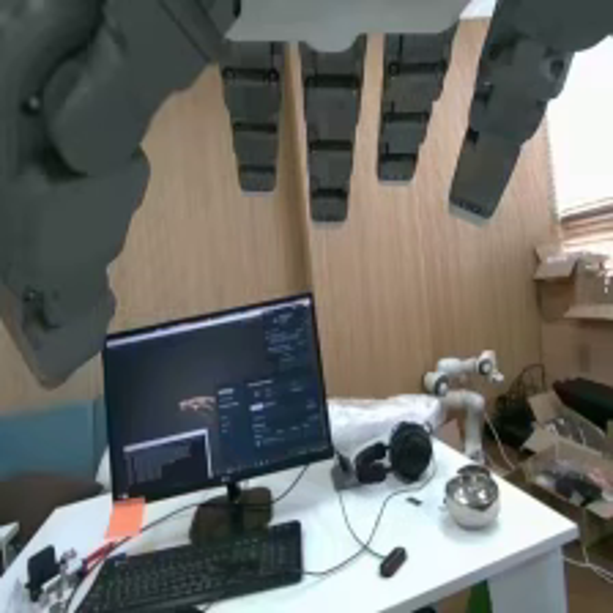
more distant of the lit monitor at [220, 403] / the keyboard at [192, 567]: The lit monitor
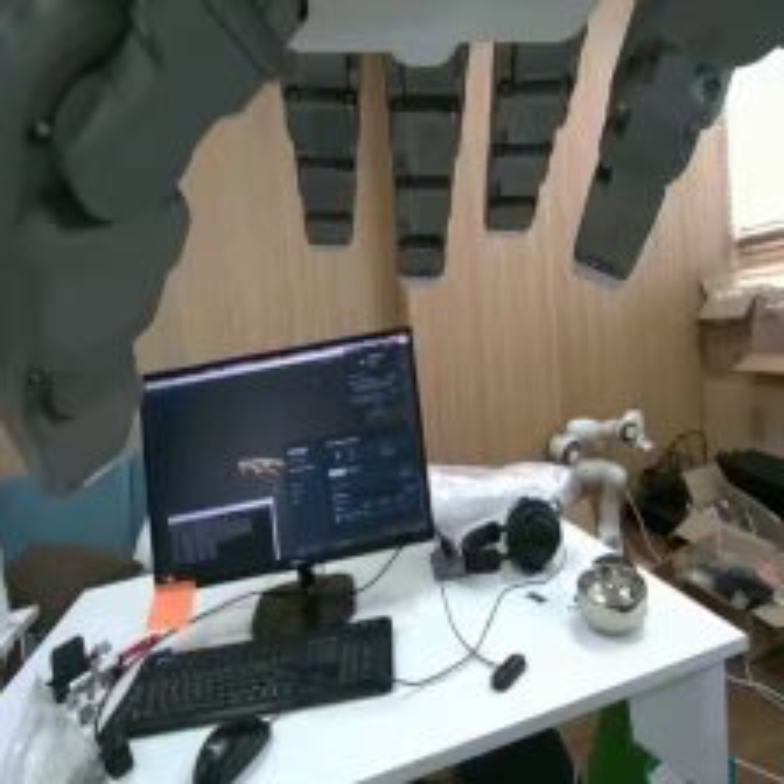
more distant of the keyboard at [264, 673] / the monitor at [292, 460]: The monitor
